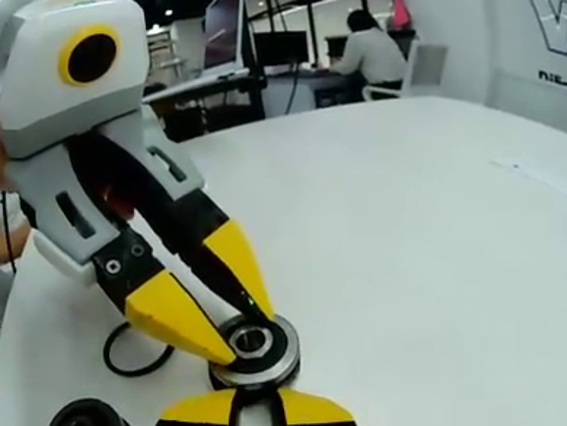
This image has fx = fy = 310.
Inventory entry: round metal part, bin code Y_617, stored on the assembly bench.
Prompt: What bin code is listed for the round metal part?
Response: Bin code Y_617

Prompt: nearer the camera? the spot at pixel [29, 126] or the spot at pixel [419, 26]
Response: The spot at pixel [29, 126]

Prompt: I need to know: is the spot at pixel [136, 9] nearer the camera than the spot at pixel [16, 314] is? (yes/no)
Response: Yes

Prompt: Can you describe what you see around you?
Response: A gripper with yellow-tipped fingers reaches down to a round metal and black part on a pale table, with another pair of yellow tips at the bottom edge of the view. A thin black ring and another dark round object lie nearby. Behind the table is an office area with monitors and a seated person.

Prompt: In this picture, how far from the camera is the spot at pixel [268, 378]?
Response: Approx. 11.1 centimeters

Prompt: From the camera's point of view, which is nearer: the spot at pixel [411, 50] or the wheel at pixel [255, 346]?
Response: The wheel at pixel [255, 346]

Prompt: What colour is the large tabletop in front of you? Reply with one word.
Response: White

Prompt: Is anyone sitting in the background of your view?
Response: Yes, someone is sitting at a desk in the background.

